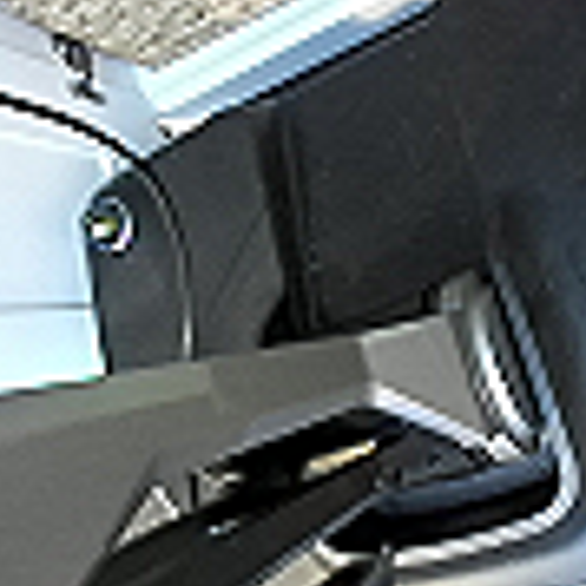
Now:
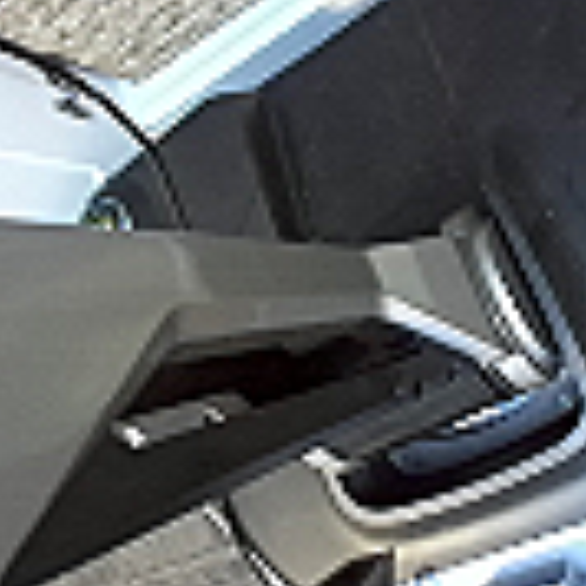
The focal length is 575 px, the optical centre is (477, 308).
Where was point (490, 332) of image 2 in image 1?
[476, 412]
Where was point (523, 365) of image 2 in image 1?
[503, 443]
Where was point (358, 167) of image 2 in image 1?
[366, 201]
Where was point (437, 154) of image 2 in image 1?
[446, 200]
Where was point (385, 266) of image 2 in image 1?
[376, 351]
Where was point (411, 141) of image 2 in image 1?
[421, 183]
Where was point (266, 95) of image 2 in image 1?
[282, 106]
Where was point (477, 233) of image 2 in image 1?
[475, 305]
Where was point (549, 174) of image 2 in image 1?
[555, 243]
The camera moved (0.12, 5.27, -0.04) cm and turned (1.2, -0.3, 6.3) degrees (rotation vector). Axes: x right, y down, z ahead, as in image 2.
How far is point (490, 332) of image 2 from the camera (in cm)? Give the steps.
Match in image 1: (476, 412)
Lens distortion: small
Without the rotation = (476, 412) rotated by (-1.2, 0.3, -6.3) degrees = (491, 424)
Disparity in y = 424 - 332 = 92 px
Pixels from centre = 424 - 308 = 116 px
Depth = (focal length * move down - pixels from centre * move ahead) / disparity = (575 * 5.27 - 116 * (-0.04)) / 92 = (3030.25 - (-4.64)) / 92 = 3034.89 / 92 = 33.0 cm
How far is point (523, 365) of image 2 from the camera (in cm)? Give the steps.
Match in image 1: (503, 443)
Lens distortion: small
Without the rotation = (503, 443) rotated by (-1.2, 0.3, -6.3) degrees = (522, 452)
Disparity in y = 452 - 365 = 87 px
Pixels from centre = 452 - 308 = 144 px
Depth = (focal length * move down - pixels from centre * move ahead) / disparity = (575 * 5.27 - 144 * (-0.04)) / 87 = (3030.25 - (-5.76)) / 87 = 3036.01 / 87 = 34.9 cm
